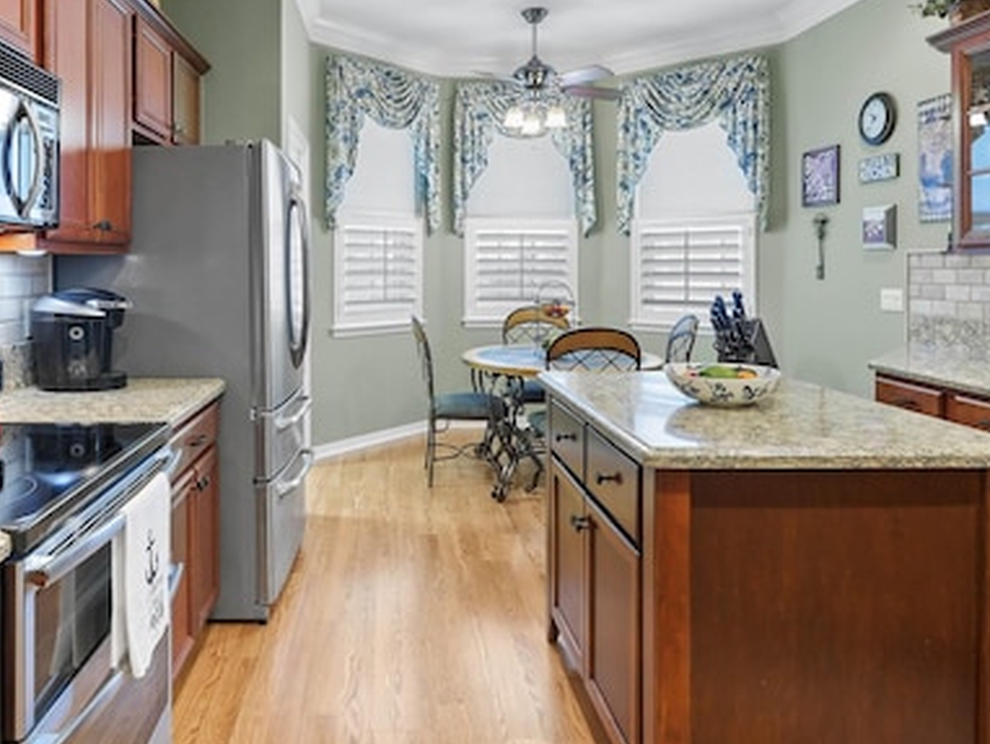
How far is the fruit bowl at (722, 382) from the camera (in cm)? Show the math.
Endpoints: (667, 378), (780, 378)
True span ≈ 29.4 cm
Apparent span = 780 - 667 = 113 px
Focal length ≈ 770 px
Depth = focal length × true span / apparent span = 770 × 29.4 / 113 = 200.3 cm
